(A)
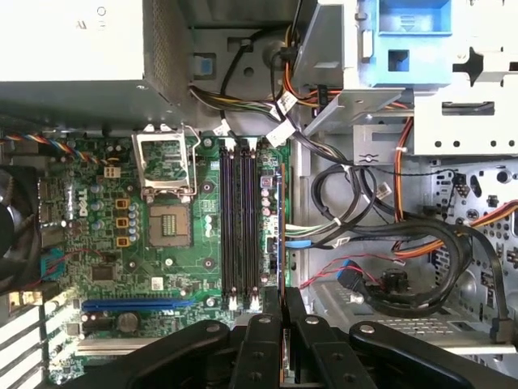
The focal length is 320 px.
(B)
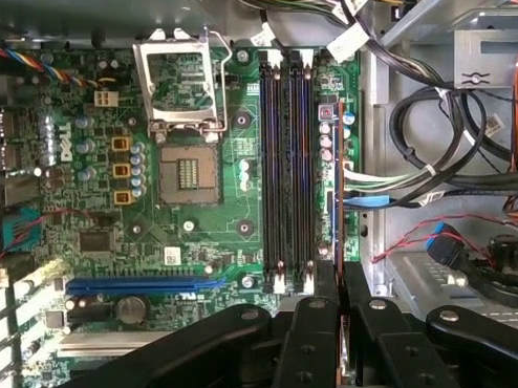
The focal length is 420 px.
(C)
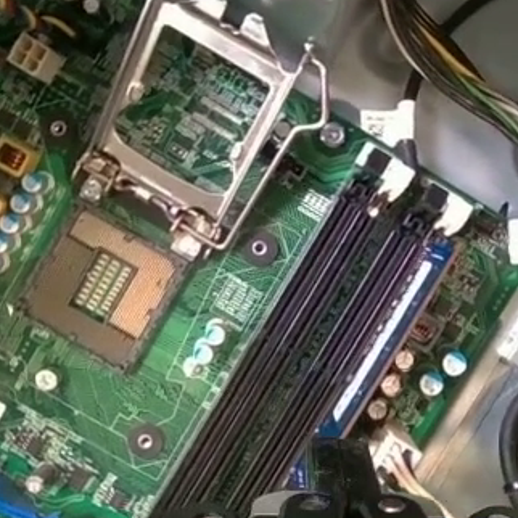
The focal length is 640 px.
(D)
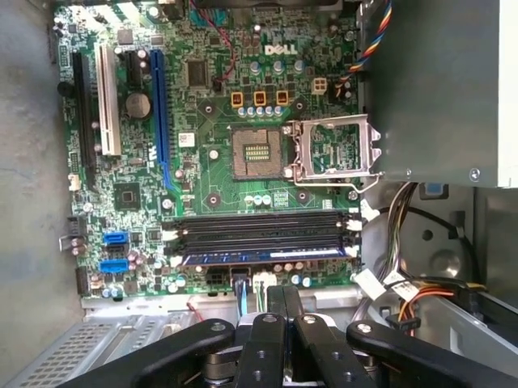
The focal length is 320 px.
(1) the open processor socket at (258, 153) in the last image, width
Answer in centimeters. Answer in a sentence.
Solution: Edge to edge, the open processor socket at (258, 153) in the last image spans 4.0 centimeters.
